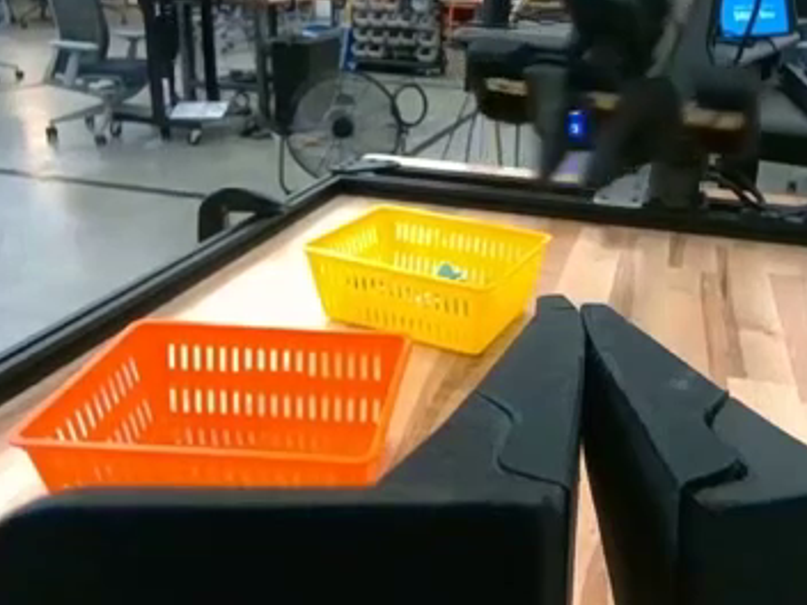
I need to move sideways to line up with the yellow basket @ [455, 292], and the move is fifty millimetres to the left.
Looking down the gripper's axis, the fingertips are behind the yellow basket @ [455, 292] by three hundred sixty-three millimetres.
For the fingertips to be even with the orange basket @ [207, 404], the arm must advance two hundred fifty-seven millimetres.
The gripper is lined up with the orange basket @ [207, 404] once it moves one hundred eighty-two millimetres to the left and one hundred ninety-three millimetres down.
